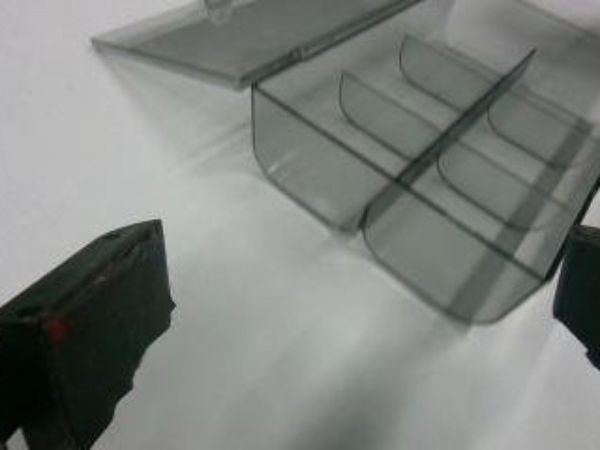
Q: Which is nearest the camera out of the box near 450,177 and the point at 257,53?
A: The box near 450,177
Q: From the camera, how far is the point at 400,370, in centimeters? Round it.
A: About 14 cm
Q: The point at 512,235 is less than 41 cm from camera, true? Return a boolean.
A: True
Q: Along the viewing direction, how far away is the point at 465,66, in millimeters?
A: About 261 mm
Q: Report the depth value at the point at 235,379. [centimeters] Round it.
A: About 14 cm
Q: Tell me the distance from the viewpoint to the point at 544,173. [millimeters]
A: About 208 mm
